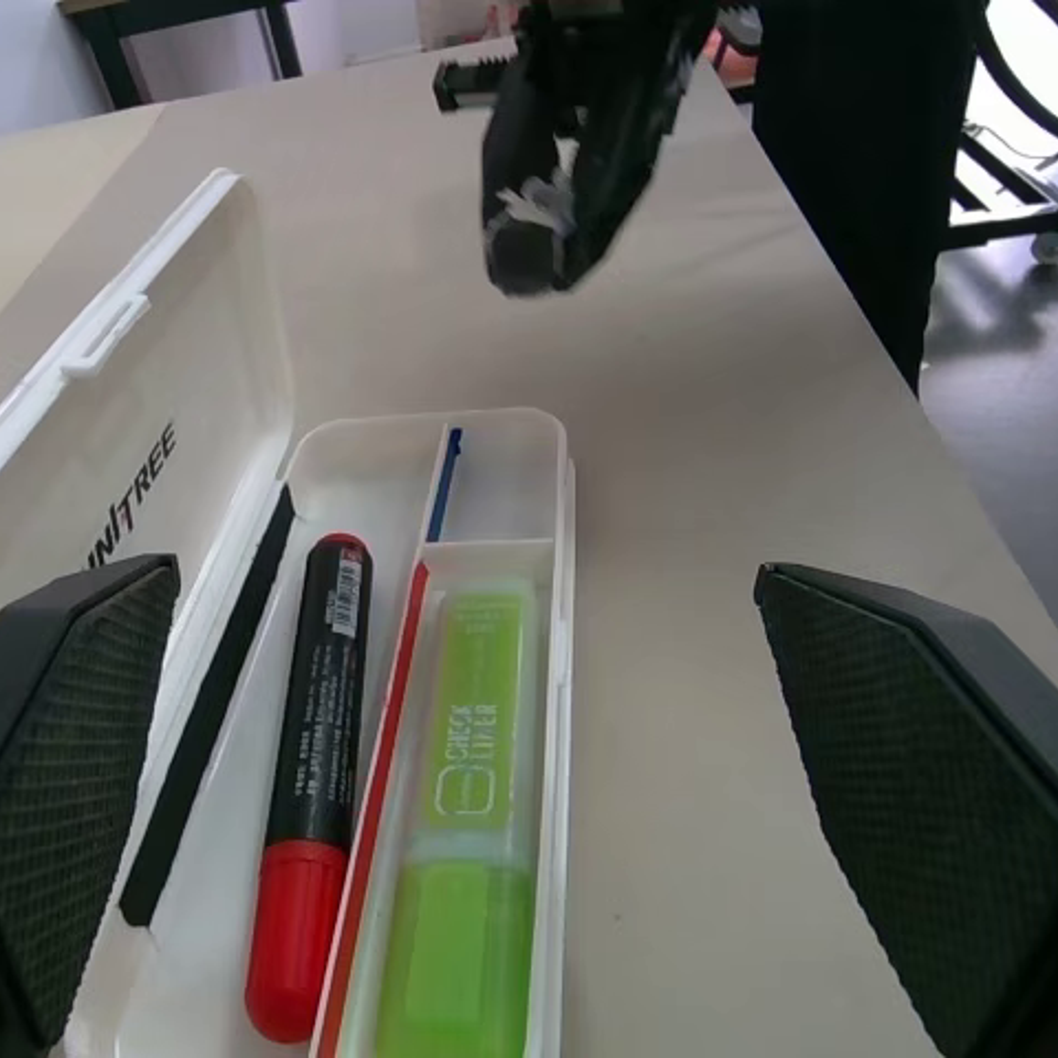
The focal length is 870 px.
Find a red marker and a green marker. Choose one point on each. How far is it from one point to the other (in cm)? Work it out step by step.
Red marker: at (305, 814), depth ~ 18.3 cm
Green marker: at (468, 867), depth ~ 16.4 cm
Offset across the image ~ 3.3 cm
Depth offset = 18.3 - 16.4 = 1.9 cm
Distance = sqrt(offset across the image**2 + depth offset**2) = sqrt(3.3**2 + 1.9**2) = 3.8 cm
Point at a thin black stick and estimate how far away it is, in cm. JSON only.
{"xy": [210, 713], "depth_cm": 21.9}
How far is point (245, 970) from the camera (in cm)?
17.6
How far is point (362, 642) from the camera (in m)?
0.225
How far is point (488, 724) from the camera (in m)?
0.188
